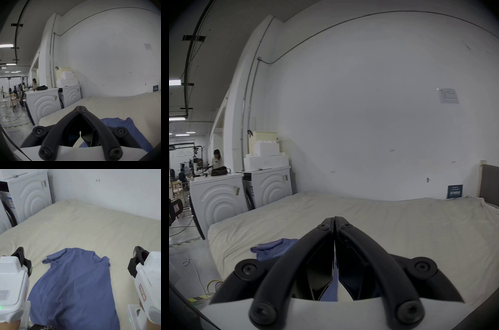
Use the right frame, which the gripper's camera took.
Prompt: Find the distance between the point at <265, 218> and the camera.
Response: Roughly 0.777 m.

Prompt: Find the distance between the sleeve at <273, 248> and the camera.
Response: Roughly 0.467 m.

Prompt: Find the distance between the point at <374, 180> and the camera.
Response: Roughly 1.153 m.

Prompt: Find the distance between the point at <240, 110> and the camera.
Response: Roughly 1.561 m.

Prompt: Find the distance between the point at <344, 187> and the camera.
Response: Roughly 1.325 m.

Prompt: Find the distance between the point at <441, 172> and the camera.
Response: Roughly 0.824 m.

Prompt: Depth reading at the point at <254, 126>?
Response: Roughly 1.850 m.

